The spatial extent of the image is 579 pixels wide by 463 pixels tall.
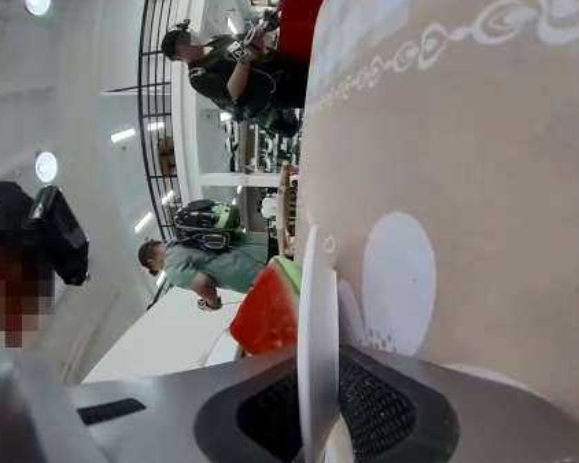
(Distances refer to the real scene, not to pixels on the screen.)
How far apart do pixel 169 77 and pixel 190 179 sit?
87.07 inches

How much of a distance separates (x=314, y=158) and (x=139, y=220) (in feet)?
27.561

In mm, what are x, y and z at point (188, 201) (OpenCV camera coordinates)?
(-2301, -688, 4672)

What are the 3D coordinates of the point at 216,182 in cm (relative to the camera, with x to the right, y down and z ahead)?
(-158.9, -105.6, 446.6)

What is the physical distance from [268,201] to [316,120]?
7881 mm

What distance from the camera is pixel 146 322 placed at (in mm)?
2547

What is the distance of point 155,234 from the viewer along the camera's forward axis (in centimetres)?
766.3

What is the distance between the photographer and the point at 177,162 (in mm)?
4176

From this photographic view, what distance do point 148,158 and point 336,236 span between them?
573.6cm

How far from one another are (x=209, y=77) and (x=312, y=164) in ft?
4.782

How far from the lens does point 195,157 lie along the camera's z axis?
164.68 inches

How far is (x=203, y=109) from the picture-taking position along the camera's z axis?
164.68 inches

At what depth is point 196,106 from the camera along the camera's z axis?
12.349ft

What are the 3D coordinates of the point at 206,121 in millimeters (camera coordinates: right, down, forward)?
(-1966, -2496, 4518)

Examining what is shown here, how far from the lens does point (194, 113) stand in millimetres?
3754

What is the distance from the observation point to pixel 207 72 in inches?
47.88

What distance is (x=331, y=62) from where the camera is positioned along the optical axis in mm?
189
